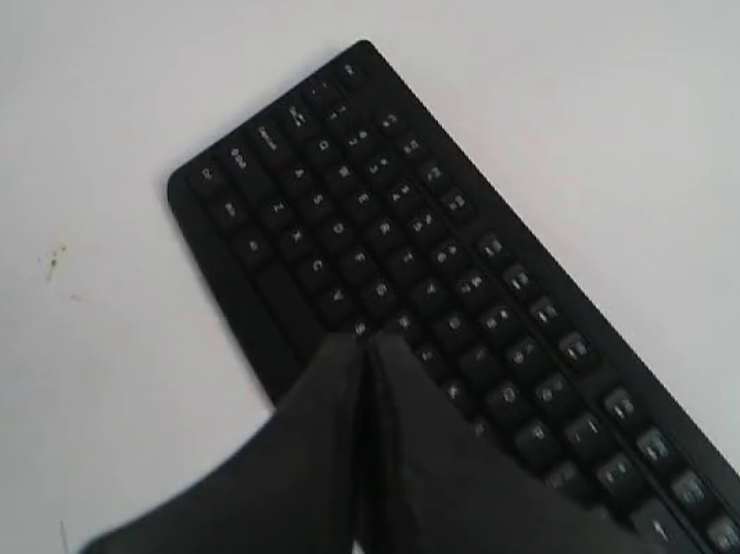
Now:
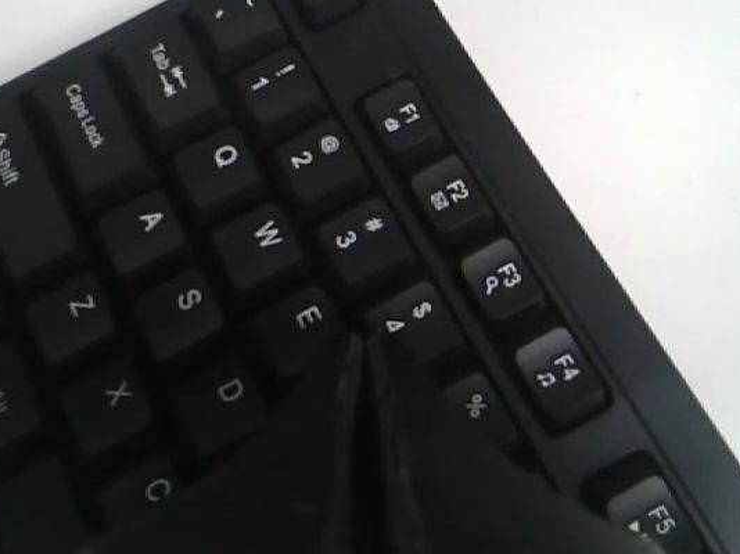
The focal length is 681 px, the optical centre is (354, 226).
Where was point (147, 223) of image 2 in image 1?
[298, 174]
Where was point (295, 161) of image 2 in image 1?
[351, 143]
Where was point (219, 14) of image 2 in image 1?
[314, 92]
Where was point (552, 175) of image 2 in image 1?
[457, 137]
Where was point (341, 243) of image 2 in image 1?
[372, 170]
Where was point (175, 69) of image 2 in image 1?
[300, 115]
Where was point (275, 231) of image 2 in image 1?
[347, 170]
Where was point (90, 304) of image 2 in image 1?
[282, 206]
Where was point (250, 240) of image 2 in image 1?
[338, 175]
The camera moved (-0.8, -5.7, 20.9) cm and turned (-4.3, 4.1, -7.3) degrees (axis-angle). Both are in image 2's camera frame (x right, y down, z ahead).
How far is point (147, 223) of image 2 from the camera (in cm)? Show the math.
Match in image 1: (298, 174)
Lens distortion: small
Without the rotation = (298, 174) rotated by (4.3, -4.1, 7.3) degrees = (258, 112)
Parallax in x = 258 - 147 = 111 px
Pixels from centre = 258 - 354 = -96 px
Depth = (focal length · move right - pixels from centre · move ahead) / parallax = (681 · (-0.8) - (-96) · 20.9) / 111 = (-544.8 - (-2006.4)) / 111 = 1461.6 / 111 = 13.2 cm
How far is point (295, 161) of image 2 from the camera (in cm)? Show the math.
Match in image 1: (351, 143)
Lens distortion: small
Without the rotation = (351, 143) rotated by (4.3, -4.1, 7.3) degrees = (316, 88)
Parallax in y = 88 - 161 = -73 px
Pixels from centre = 88 - 226 = -138 px
Depth = (focal length · move down - pixels from centre · move ahead) / parallax = (681 · (-5.7) - (-138) · 20.9) / (-73) = (-3881.7 - (-2884.2)) / (-73) = -997.5 / (-73) = 13.7 cm
